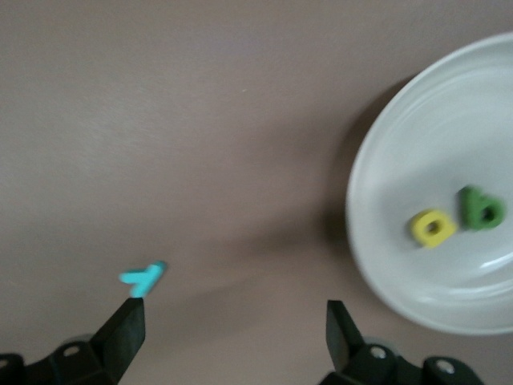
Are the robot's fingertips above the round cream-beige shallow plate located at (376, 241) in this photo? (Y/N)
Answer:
N.
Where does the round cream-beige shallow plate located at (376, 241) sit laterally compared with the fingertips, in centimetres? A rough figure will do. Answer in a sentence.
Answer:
To line the gripper up with the round cream-beige shallow plate located at (376, 241), it needs to move 10 cm right.
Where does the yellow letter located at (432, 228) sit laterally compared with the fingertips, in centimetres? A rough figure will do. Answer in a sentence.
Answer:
To line the gripper up with the yellow letter located at (432, 228), it needs to move 14 cm right.
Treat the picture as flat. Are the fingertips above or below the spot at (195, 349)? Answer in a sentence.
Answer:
In the picture, the fingertips are above the spot at (195, 349).
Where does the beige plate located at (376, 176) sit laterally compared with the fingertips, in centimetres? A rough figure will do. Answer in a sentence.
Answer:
To line the gripper up with the beige plate located at (376, 176), it needs to move 9 cm right.
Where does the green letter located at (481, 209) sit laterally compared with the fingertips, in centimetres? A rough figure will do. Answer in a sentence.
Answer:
To line the gripper up with the green letter located at (481, 209), it needs to move 17 cm right.
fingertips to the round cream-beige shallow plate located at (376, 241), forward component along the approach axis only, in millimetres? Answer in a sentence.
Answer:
Looking down the gripper's axis, the fingertips are behind the round cream-beige shallow plate located at (376, 241) by 61 mm.
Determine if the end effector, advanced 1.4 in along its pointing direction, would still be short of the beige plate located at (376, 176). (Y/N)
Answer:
Y
